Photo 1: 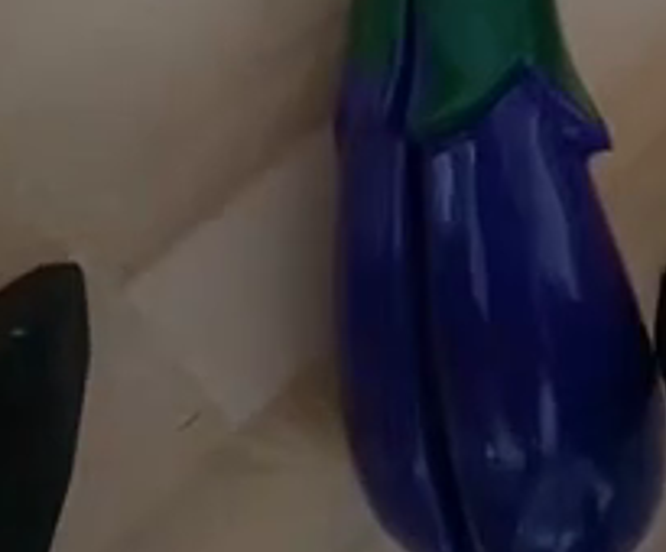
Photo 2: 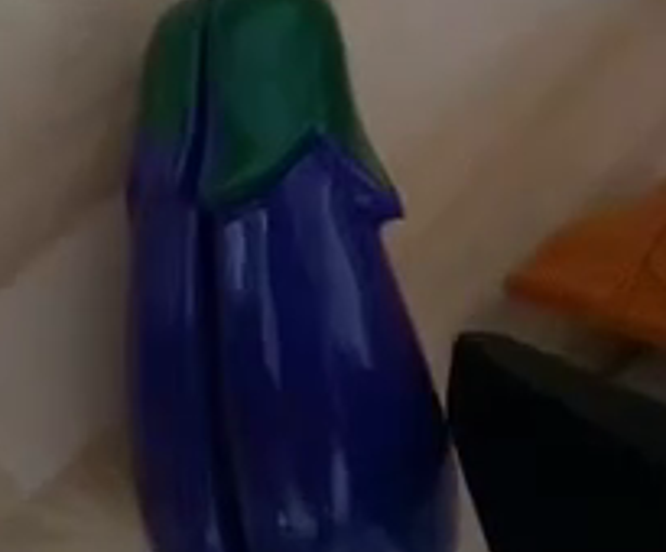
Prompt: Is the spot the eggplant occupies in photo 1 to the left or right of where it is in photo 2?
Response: Right.

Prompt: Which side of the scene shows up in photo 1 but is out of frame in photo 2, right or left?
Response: Left.

